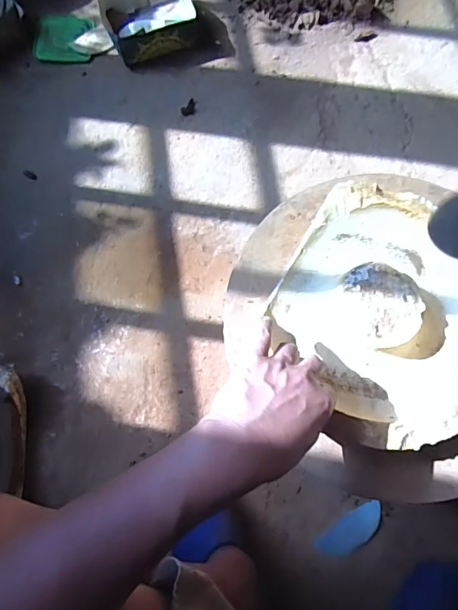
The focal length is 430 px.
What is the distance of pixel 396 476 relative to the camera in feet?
1.553

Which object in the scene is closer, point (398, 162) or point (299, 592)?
point (299, 592)

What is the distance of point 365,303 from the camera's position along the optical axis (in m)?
0.452

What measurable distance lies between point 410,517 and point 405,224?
48.3 cm

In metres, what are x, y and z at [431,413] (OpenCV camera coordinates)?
(0.203, 0.109, 0.434)

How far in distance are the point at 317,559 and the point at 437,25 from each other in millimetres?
1168

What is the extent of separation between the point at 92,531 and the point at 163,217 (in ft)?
2.236

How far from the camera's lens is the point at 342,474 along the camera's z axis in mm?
473

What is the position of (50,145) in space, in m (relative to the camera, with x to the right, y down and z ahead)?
(-0.380, -0.341, 0.922)

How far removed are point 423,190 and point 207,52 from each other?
2.217 feet

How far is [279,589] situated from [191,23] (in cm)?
109.6

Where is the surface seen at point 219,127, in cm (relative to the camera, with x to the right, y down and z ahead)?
(-2.0, -38.6, 94.1)

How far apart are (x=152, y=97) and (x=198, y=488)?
0.903 m

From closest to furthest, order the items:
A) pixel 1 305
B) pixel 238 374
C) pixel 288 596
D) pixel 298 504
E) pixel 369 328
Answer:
pixel 238 374 < pixel 369 328 < pixel 288 596 < pixel 298 504 < pixel 1 305

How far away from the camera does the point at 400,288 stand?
46.2 centimetres

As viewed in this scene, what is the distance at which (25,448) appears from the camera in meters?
0.716

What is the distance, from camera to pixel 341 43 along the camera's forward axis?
1014 millimetres

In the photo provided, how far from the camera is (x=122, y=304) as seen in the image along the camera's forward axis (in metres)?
0.815

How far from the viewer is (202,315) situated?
812mm

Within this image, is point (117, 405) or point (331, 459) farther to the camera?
point (117, 405)

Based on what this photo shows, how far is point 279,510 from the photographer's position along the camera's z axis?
2.308ft

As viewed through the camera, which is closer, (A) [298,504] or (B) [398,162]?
(A) [298,504]

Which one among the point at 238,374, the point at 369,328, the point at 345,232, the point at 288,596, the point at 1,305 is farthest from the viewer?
the point at 1,305
